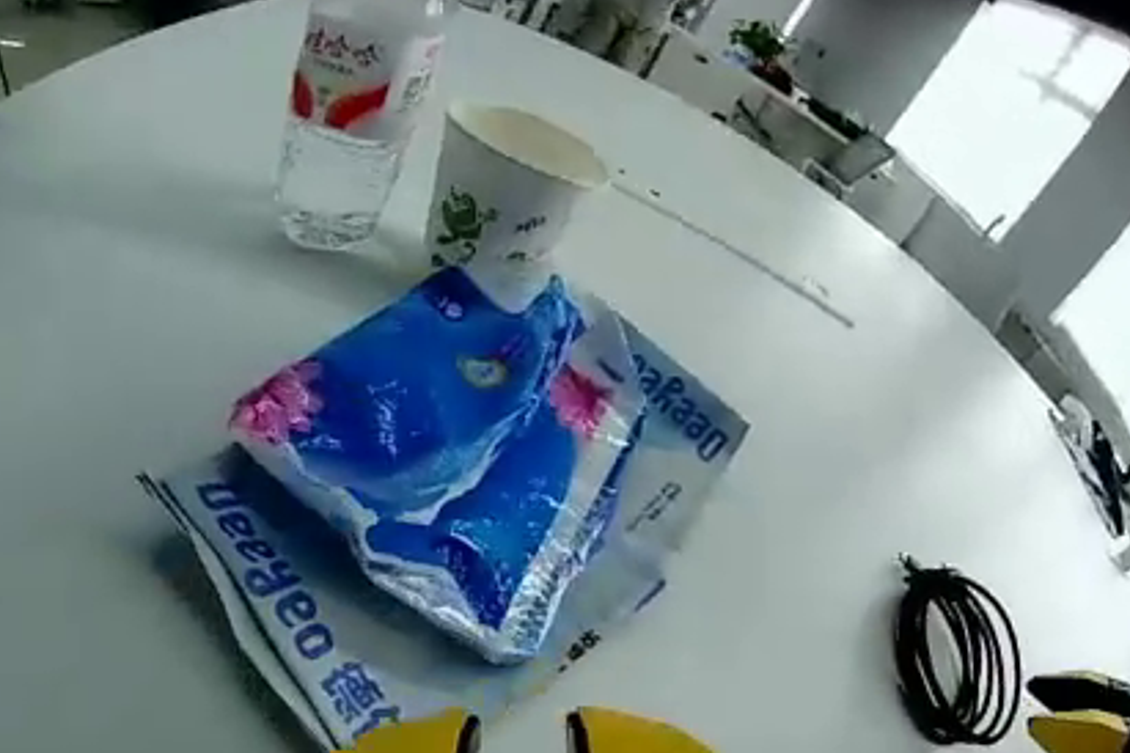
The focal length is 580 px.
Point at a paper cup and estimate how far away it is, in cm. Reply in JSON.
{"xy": [515, 174], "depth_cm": 20.1}
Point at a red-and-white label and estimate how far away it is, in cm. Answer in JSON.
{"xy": [361, 81], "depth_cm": 18.0}
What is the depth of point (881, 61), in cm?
338.8
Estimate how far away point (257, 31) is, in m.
0.413
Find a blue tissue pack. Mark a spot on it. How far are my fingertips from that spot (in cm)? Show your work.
Where the fingertips would meet: pixel (512, 683), depth ≈ 12.4 cm
Blue tissue pack: pixel (460, 435), depth ≈ 16.4 cm
Forward = object depth - fingertip depth = 16.4 - 12.4 = 4.0 cm
Right of the fingertips ≈ -1.5 cm
Down from the fingertips ≈ -5.7 cm
Straight-line distance = √(forward² + right² + down²) = √(4.0² + (-1.5)² + (-5.7)²) = 7.1 cm
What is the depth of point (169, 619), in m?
0.137
